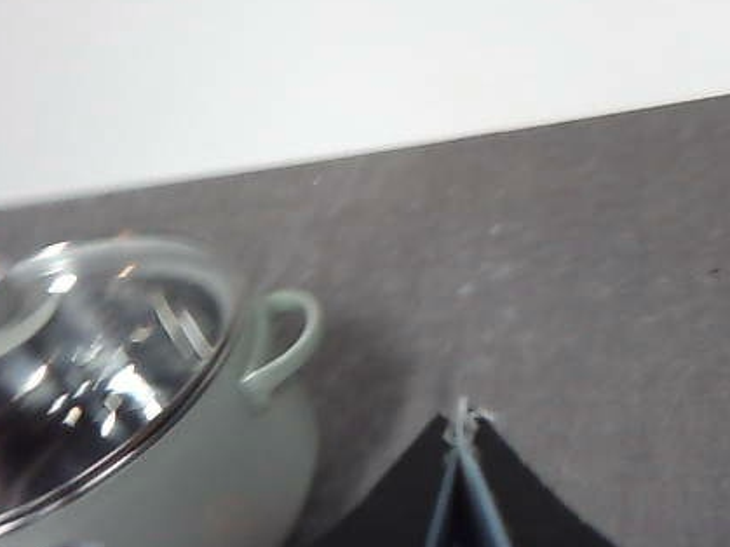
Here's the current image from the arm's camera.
Is the pot at 107,417 beyond a 100 centimetres straight-line reach from the fingertips of the gripper? Return a boolean.
false
Is the lid at 47,361 too far for the gripper's fingertips, given they can travel 90 centimetres at most? Return a boolean.
false
